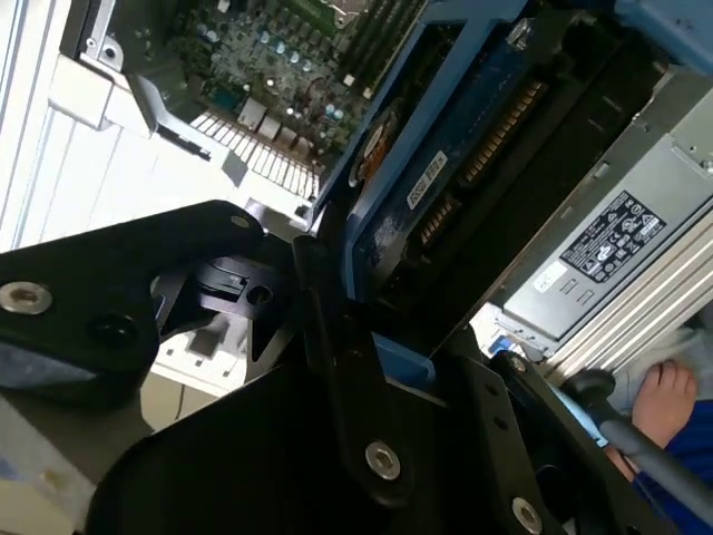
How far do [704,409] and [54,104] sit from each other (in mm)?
1107

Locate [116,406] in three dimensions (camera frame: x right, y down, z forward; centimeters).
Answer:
(-3.6, 2.1, 6.6)

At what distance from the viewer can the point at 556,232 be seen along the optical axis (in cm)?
33.9

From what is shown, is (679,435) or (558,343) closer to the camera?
(558,343)

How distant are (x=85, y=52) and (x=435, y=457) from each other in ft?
0.954

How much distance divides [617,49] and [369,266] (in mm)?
71

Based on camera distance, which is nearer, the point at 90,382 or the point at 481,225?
the point at 90,382

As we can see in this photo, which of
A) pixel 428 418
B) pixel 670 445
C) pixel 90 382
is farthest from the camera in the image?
pixel 670 445

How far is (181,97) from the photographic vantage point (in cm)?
33.0

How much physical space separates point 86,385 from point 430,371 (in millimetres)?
73

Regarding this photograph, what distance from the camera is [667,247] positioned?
333 mm

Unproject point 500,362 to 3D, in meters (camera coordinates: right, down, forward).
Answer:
(0.040, 0.027, 0.122)

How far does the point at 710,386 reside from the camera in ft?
2.811

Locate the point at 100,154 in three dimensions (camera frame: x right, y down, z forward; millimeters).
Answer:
(-258, -113, 445)

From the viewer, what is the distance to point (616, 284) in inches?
13.77

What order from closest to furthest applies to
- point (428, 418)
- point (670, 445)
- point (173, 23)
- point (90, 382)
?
point (90, 382) < point (428, 418) < point (173, 23) < point (670, 445)

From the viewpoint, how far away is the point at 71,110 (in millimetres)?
267

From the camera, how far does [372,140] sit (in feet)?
0.538

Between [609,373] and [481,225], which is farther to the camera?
[609,373]

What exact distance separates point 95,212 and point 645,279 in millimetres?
660

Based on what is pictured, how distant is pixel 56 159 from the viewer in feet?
1.467

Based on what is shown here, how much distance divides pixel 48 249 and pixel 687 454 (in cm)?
105.7

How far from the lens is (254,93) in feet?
1.327
